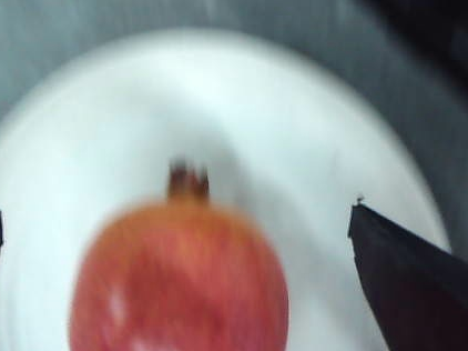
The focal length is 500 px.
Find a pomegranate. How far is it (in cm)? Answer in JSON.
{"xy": [179, 293], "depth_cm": 14.8}
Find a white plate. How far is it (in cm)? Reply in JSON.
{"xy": [90, 126], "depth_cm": 23.0}
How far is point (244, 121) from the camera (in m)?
0.22
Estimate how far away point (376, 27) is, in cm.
23.5
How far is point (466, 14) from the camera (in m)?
0.21
